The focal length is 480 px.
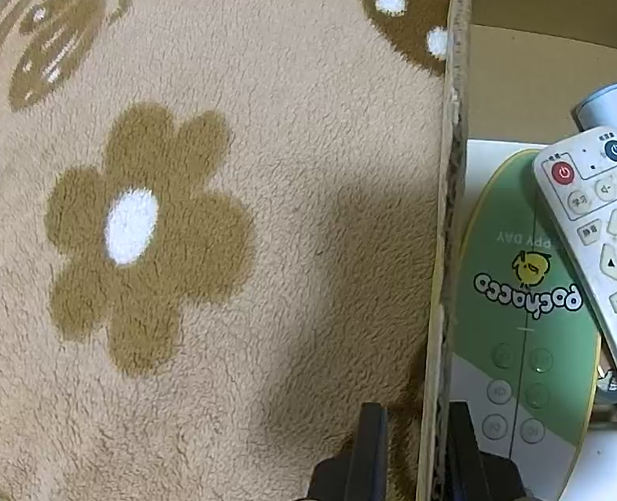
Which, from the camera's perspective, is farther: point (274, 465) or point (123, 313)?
point (123, 313)

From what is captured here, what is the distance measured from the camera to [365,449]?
0.306 ft

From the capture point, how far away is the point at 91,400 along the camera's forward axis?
0.649ft

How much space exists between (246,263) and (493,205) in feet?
0.33

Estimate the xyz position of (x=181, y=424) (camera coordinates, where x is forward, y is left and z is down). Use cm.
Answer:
(18.8, 5.5, 7.0)

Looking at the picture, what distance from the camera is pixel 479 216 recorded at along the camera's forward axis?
0.528 feet

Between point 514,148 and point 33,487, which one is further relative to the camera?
point 33,487

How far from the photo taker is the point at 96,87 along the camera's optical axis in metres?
0.24

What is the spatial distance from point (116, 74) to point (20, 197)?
0.08 metres

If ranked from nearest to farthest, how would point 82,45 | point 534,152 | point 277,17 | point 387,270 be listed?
point 534,152 < point 387,270 < point 277,17 < point 82,45

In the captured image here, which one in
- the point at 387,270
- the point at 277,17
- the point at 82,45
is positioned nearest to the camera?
the point at 387,270

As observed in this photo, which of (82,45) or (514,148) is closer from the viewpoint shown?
(514,148)

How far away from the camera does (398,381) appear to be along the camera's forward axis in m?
0.18

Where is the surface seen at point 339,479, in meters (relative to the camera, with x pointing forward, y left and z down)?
(0.088, -0.005, 0.045)

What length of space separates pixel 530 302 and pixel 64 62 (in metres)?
0.29

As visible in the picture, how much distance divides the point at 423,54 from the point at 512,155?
0.07 m

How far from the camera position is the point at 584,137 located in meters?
0.14

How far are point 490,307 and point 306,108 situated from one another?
0.12 metres

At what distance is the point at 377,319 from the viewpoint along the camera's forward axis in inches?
7.23

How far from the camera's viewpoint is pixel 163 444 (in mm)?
188

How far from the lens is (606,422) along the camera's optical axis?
14.0 centimetres

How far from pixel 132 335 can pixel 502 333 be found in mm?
151

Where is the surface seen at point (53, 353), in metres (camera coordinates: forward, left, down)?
(0.207, 0.125, 0.045)
